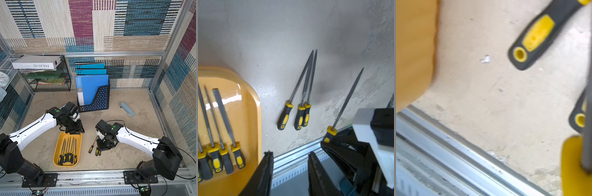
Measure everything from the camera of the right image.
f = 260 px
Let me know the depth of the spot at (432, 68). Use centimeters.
About 22.5cm.
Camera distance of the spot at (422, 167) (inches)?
Its depth is about 12.2in.
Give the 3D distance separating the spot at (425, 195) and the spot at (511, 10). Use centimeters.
I get 23.5cm.
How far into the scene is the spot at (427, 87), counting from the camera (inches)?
Maybe 9.2in.
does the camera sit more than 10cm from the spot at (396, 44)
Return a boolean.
True
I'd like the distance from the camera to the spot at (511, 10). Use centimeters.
Depth: 16.2cm.
